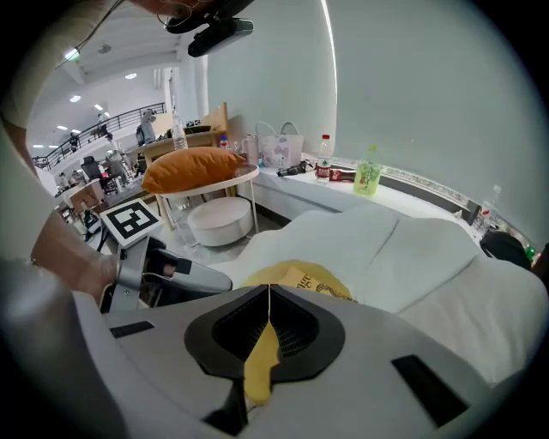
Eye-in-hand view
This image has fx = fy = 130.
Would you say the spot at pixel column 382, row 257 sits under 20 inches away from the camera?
yep
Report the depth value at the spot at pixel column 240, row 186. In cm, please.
121.6 centimeters from the camera.
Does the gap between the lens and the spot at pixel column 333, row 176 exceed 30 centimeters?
yep
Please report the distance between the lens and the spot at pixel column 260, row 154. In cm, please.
The spot at pixel column 260, row 154 sits about 95.8 centimeters away.
